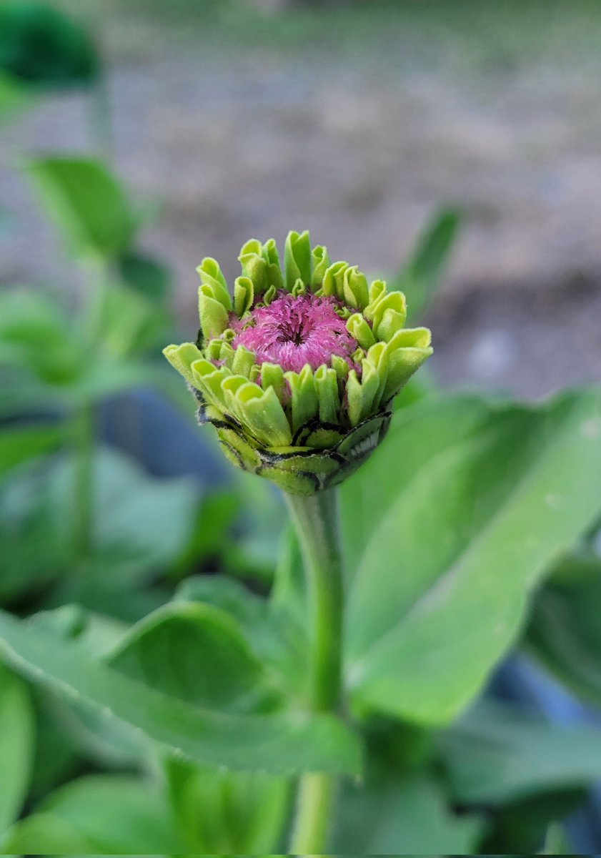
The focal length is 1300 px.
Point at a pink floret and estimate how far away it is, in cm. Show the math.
Position in the image: (296, 332)
Edge pixels: (234, 329), (356, 340)
Size in pixels = √((356 − 234)² + (340 − 329)²) = 122 px
True size ≈ 1.1 cm
Depth = focal length × true size / size in pixels = 1300 × 1.1 / 122 = 11.7 cm
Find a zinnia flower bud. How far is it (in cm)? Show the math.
Position in the image: (299, 363)
Edge pixels: (267, 242), (329, 486)
Size in pixels = √((329 − 267)² + (486 − 242)²) = 252 px
True size ≈ 2.3 cm
Depth = focal length × true size / size in pixels = 1300 × 2.3 / 252 = 11.9 cm
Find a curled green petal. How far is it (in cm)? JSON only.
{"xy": [303, 395], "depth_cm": 11.4}
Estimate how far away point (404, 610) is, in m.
0.174
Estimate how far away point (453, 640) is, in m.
0.164
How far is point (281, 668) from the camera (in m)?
0.163
